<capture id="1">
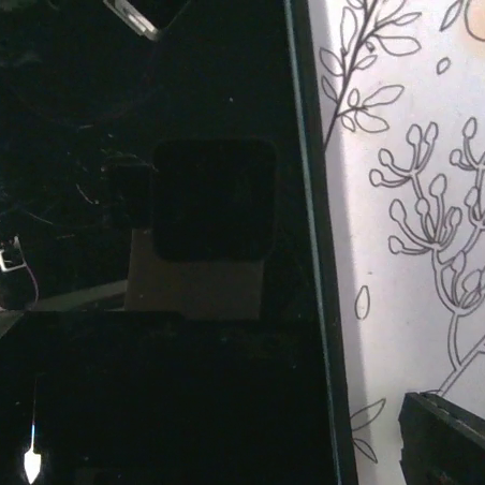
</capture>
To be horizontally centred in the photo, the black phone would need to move right.
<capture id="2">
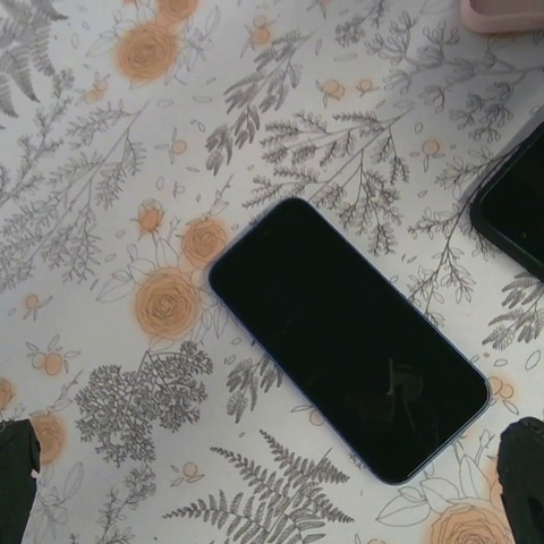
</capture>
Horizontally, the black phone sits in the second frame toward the right.
